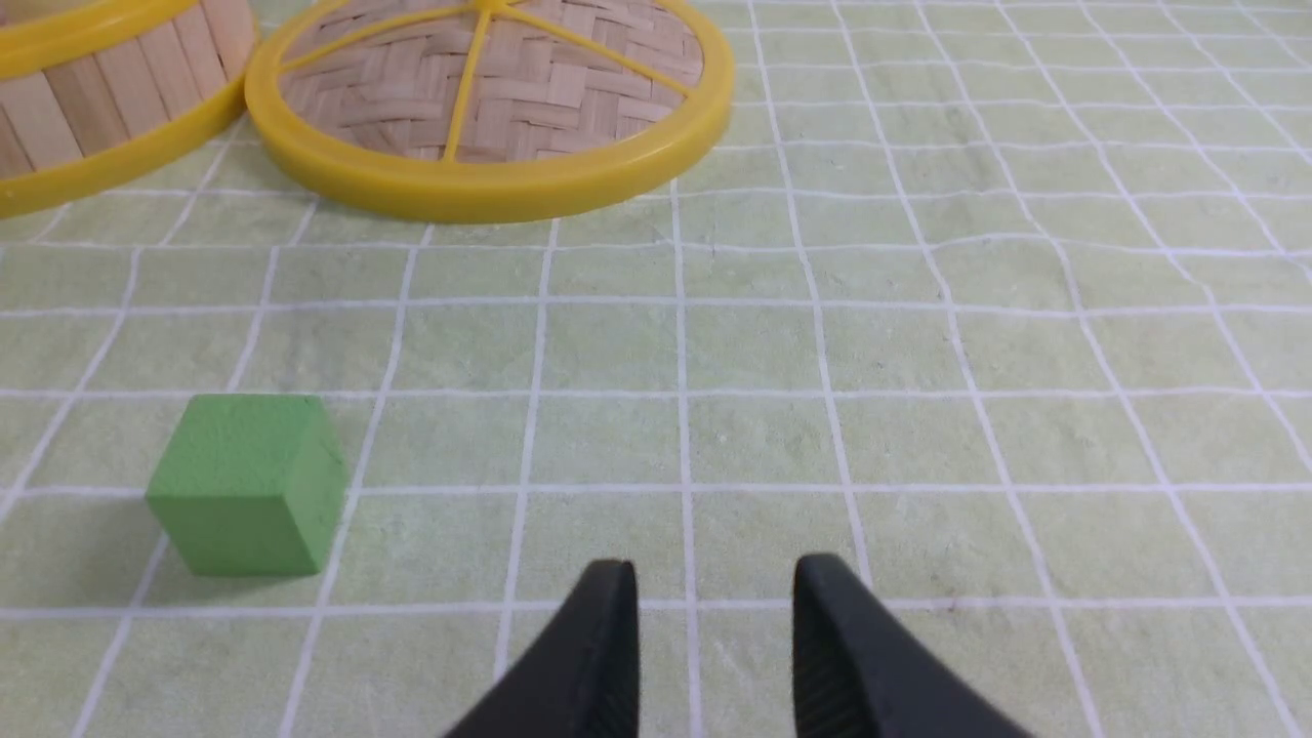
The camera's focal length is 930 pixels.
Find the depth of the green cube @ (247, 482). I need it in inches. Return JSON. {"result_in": 8.9}
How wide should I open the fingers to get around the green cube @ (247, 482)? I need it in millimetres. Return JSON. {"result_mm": 50}
